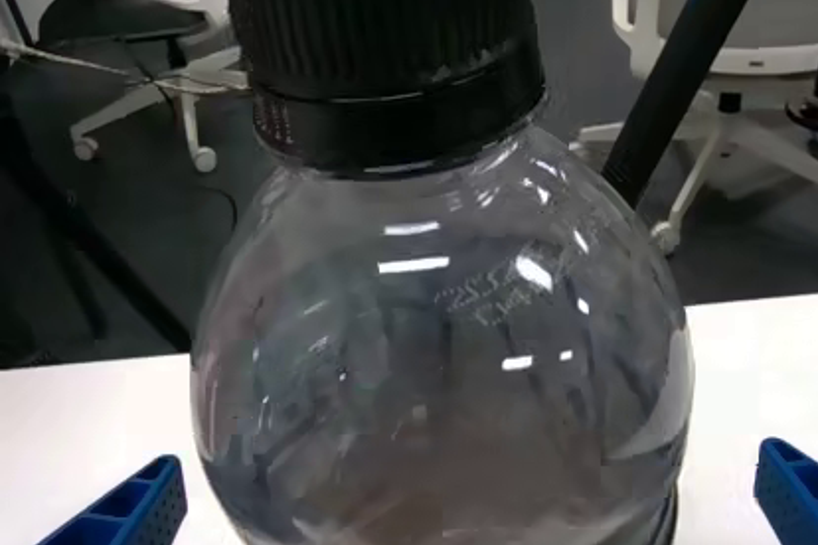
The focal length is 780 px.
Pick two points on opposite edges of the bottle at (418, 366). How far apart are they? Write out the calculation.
True size ≈ 6.2 cm
Endpoints: (193, 354), (692, 382)
Size in the image = √((692 − 193)² + (382 − 354)²) = 500 px
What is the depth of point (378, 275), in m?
0.079
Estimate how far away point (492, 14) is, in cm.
7.1
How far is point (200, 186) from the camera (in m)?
2.036
